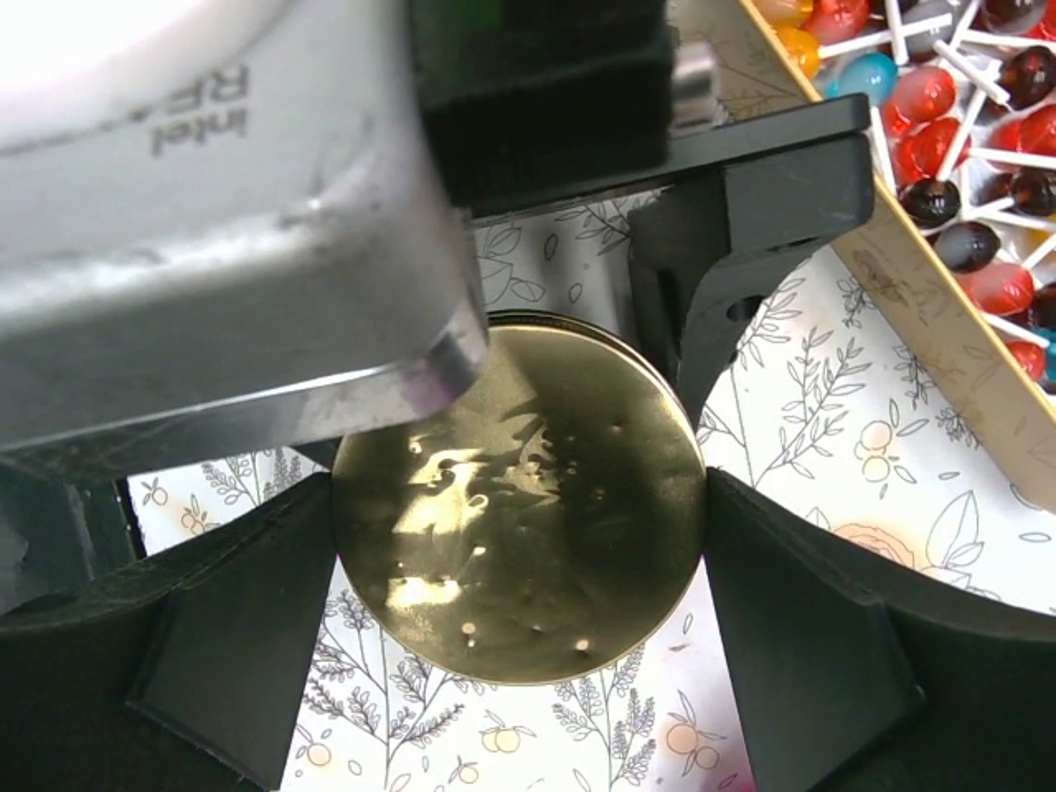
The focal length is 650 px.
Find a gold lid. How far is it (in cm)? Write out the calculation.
Position in the image: (518, 527)
Opposite edges: (387, 628), (670, 393)
Apparent size = sqrt((670 - 387)**2 + (628 - 393)**2) = 368 px
Real size ~ 8.0 cm
Distance from the camera = focal length * real size / apparent size = 650 * 8.0 / 368 = 14.1 cm
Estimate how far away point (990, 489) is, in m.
0.20
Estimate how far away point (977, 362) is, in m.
0.16
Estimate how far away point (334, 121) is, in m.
0.03
